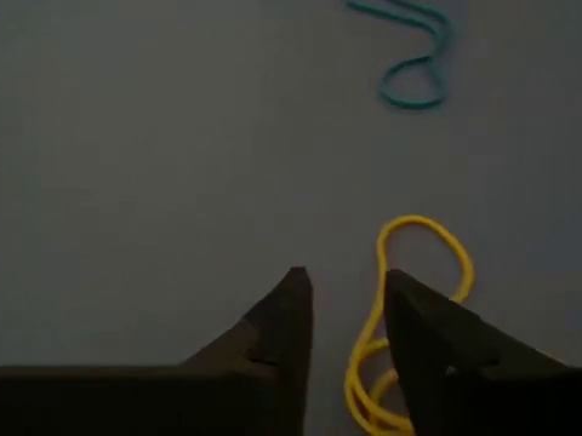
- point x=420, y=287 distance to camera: 92 millimeters.
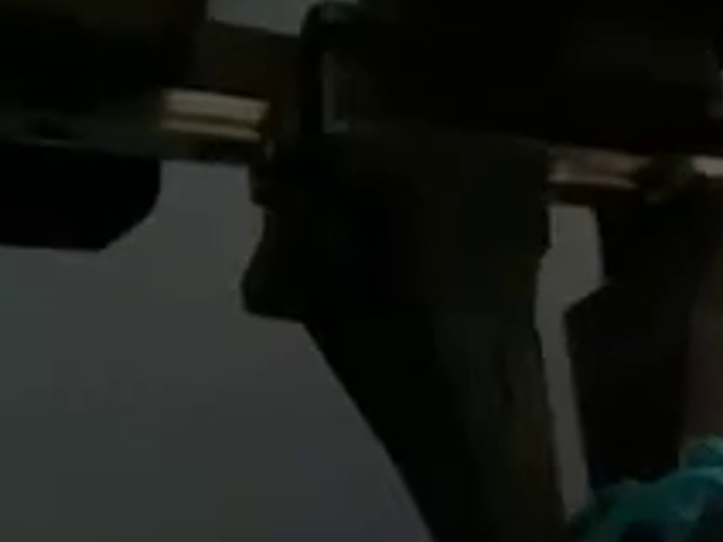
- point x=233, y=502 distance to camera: 225 millimeters.
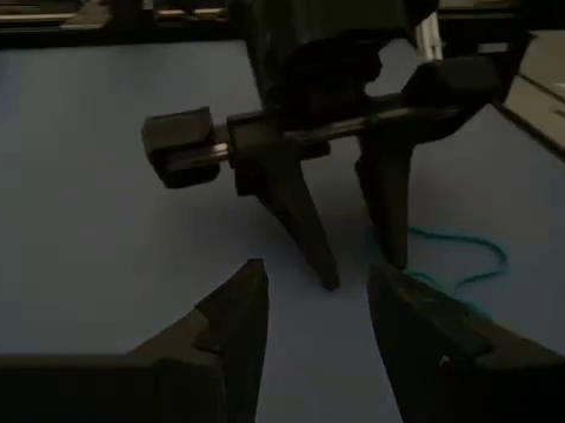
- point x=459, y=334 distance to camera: 65 millimeters.
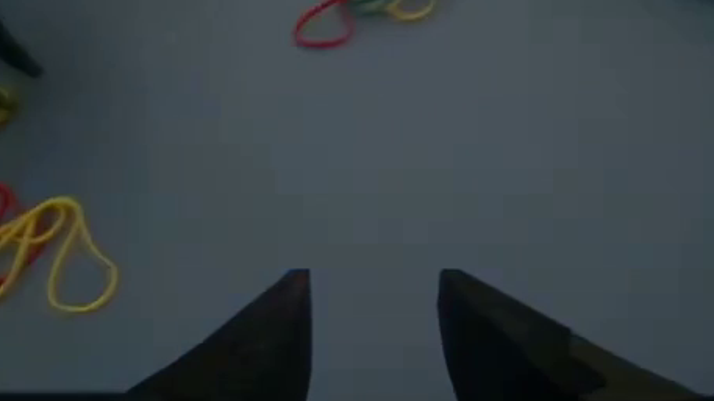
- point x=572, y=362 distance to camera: 68 millimeters.
